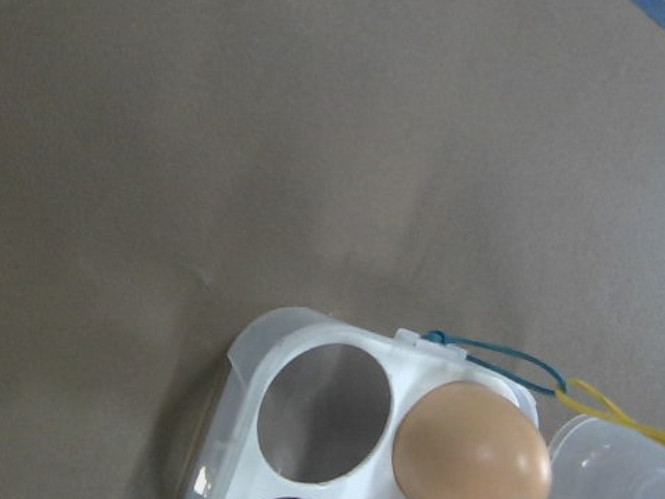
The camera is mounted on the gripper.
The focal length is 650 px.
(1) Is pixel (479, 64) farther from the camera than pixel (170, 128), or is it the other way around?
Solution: pixel (479, 64)
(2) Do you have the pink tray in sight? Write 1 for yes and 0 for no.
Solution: 0
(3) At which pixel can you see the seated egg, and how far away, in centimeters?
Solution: (474, 452), 18 centimeters
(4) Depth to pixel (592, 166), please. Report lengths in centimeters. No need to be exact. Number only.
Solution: 26
